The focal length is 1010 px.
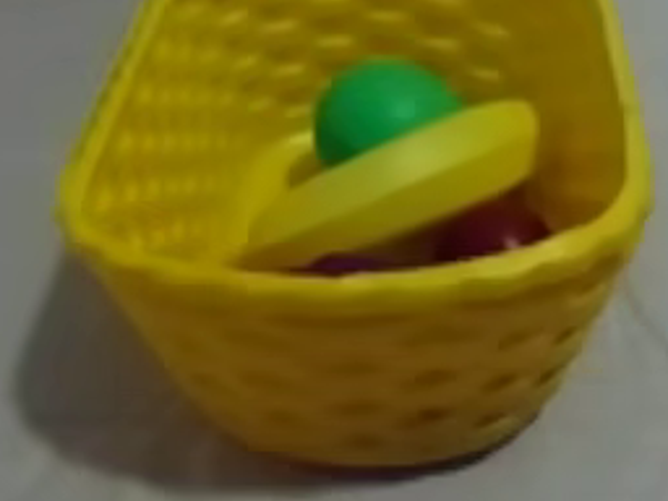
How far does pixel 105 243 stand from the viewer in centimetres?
27.8

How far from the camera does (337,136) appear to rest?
0.408 metres

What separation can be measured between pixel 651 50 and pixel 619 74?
21.0 centimetres

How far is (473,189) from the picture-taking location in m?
0.376

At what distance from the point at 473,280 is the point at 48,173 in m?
0.296

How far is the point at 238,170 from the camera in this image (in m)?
0.445

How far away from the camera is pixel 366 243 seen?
0.368 m

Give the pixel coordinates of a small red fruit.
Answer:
[486,236]

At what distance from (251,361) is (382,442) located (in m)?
0.057

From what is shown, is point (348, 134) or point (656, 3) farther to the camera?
point (656, 3)

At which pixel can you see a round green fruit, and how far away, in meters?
(387,110), 0.407 meters

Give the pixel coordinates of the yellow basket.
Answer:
[377,348]

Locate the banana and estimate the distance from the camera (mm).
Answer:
[416, 183], 364 mm

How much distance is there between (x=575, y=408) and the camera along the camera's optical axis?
14.02 inches

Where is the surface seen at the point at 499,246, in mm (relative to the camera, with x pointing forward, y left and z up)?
(370, -61, 2)

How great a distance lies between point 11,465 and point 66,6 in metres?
0.356

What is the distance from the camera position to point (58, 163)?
49.6 centimetres

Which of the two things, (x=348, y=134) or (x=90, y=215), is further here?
(x=348, y=134)

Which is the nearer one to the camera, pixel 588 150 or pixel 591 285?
pixel 591 285

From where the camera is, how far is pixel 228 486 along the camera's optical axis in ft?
1.126

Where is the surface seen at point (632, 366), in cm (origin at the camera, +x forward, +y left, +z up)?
(36.6, -11.2, -4.3)
